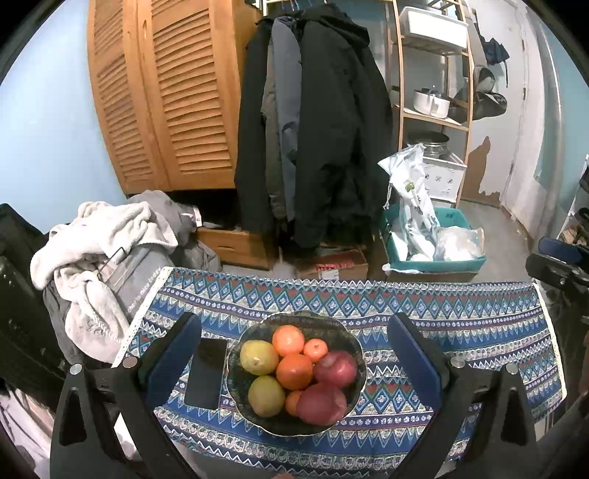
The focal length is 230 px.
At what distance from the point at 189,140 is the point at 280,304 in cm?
63.6

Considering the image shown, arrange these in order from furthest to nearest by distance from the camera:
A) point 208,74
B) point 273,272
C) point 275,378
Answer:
1. point 273,272
2. point 208,74
3. point 275,378

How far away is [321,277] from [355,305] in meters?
0.359

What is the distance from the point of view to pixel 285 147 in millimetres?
551

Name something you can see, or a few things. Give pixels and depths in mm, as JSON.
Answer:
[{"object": "coats", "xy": [324, 140], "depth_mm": 509}]

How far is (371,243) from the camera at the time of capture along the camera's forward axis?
32.79 inches

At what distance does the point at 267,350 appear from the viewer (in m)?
0.355

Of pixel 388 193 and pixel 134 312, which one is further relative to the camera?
pixel 388 193

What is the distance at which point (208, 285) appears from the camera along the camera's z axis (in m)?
0.525

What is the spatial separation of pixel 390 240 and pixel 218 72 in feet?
2.400

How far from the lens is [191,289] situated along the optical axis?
0.511m

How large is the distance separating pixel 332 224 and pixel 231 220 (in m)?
0.477

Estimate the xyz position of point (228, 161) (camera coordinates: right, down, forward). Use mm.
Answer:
(-222, -295, 710)

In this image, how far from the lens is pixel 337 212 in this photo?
0.733 m

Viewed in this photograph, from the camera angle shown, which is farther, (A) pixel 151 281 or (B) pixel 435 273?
(B) pixel 435 273

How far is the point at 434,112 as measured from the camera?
1.939ft

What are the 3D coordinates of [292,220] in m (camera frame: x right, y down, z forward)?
(-0.001, -0.088, 0.698)

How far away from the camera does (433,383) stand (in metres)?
0.059
